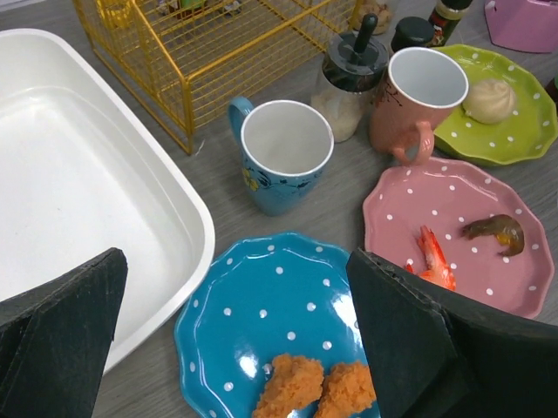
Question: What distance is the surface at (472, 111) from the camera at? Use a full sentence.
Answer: Looking through the camera, the surface at (472, 111) is about 486 millimeters away.

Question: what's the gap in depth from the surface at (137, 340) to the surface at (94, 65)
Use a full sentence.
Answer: In this image, the surface at (94, 65) is behind the surface at (137, 340) by roughly 210 millimeters.

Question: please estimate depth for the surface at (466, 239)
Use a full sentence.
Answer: The camera sees the surface at (466, 239) at a depth of 415 millimeters.

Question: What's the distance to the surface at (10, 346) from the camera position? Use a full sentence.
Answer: In camera coordinates, the surface at (10, 346) has a depth of 67 millimeters.

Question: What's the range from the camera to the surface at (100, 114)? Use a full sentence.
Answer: By my estimate, the surface at (100, 114) is 389 millimeters from the camera.

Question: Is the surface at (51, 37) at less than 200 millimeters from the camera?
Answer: No

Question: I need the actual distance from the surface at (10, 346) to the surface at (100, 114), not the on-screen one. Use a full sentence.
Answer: The segment joining the surface at (10, 346) and the surface at (100, 114) has a length of 373 millimeters.

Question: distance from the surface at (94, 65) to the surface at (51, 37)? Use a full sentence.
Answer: The Euclidean distance from the surface at (94, 65) to the surface at (51, 37) measures 95 millimeters.

